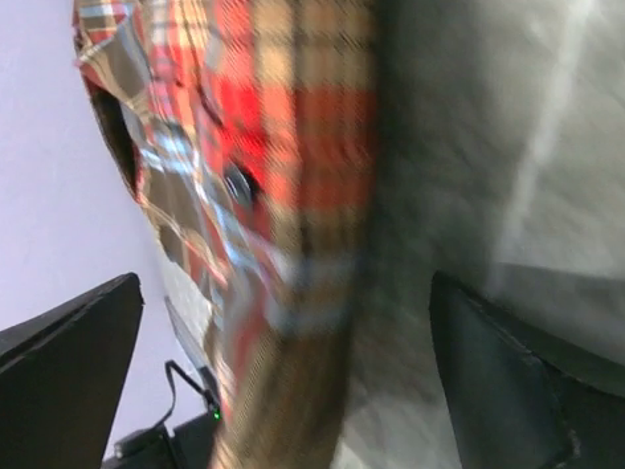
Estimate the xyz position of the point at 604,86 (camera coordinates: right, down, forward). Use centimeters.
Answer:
(4.9, -2.5, 8.7)

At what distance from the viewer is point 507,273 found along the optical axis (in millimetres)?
124

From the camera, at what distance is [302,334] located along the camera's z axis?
128mm

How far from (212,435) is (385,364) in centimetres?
43.4

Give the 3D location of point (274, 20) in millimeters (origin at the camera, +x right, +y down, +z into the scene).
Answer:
(-8, -44, 105)

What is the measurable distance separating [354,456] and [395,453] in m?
0.055

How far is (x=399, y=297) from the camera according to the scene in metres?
0.174

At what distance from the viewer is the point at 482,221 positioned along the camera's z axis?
125 mm

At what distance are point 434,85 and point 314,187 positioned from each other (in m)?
0.039

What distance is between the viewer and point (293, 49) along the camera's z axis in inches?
4.13

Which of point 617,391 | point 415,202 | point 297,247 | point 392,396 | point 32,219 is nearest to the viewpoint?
point 617,391

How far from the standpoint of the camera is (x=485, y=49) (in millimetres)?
107

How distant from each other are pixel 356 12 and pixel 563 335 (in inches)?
3.25

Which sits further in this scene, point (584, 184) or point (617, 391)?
point (584, 184)

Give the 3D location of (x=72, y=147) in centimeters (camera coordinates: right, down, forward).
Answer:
(-33.0, -11.9, 70.2)

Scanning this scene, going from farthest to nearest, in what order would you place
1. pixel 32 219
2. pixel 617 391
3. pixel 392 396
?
pixel 32 219
pixel 392 396
pixel 617 391

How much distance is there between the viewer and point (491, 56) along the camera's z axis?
0.347 ft

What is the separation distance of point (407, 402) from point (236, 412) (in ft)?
0.263

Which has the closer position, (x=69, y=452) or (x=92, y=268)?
(x=69, y=452)

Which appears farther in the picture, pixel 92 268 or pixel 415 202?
pixel 92 268

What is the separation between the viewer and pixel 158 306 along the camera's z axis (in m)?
0.833

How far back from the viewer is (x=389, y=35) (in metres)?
0.131

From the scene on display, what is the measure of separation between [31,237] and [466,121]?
0.731 meters
